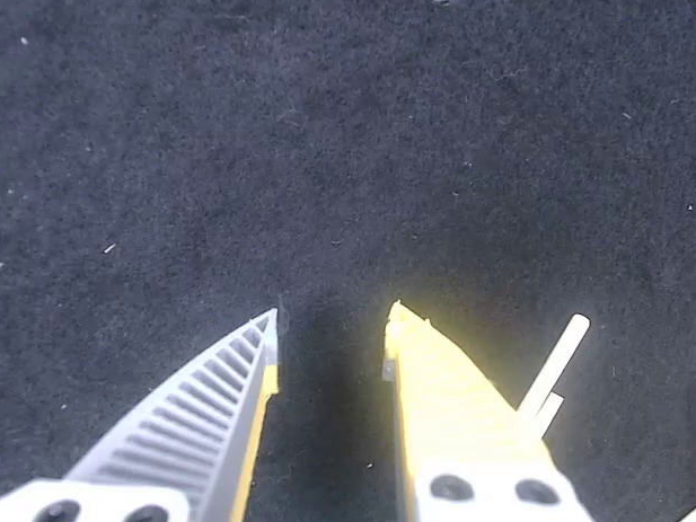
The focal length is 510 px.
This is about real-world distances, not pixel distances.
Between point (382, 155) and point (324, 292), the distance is 4.3 cm.
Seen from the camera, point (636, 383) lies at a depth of 17.5 cm.
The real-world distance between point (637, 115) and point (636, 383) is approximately 8.8 cm.
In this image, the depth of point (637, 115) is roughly 16.7 cm.
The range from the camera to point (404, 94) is 14.7 cm.
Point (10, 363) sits 12.9 cm from the camera.
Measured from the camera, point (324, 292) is 14.7 cm away.
